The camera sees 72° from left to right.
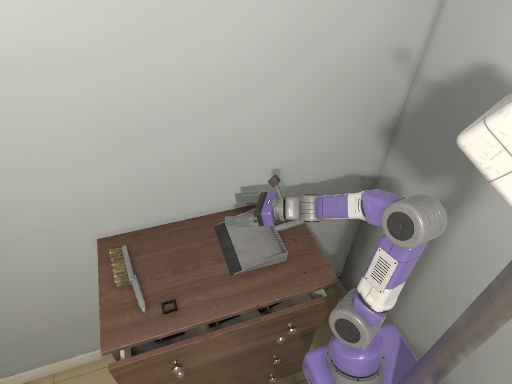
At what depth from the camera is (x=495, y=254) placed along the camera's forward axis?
1142 mm

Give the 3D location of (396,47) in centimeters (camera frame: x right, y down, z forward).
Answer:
(48.2, -49.6, 120.6)

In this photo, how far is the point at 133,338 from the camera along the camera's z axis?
1.07 m

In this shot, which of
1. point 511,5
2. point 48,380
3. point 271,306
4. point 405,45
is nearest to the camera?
point 511,5

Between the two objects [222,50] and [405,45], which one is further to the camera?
[405,45]

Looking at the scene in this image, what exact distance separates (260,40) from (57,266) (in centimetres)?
112.6

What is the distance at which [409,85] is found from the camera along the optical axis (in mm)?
1344

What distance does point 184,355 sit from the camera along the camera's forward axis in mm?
1132

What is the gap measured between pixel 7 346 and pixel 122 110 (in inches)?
52.12

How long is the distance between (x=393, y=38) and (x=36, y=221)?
53.31 inches

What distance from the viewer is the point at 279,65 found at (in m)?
1.10

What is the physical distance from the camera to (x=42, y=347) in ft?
5.55

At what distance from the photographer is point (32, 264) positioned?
131.7 centimetres

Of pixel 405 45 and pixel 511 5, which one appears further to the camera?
pixel 405 45

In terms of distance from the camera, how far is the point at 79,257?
137.3cm

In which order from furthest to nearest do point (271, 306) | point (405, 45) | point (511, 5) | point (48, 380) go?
point (48, 380) → point (271, 306) → point (405, 45) → point (511, 5)

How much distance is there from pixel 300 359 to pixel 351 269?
0.62 m

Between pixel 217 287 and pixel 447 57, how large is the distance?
3.579 feet

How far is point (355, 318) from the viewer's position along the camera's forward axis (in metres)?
0.83

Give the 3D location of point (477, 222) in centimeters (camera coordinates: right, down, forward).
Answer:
(74.6, 10.3, 118.2)

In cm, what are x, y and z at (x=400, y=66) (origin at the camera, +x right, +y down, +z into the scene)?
(52.1, -45.3, 126.8)

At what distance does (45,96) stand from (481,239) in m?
1.40
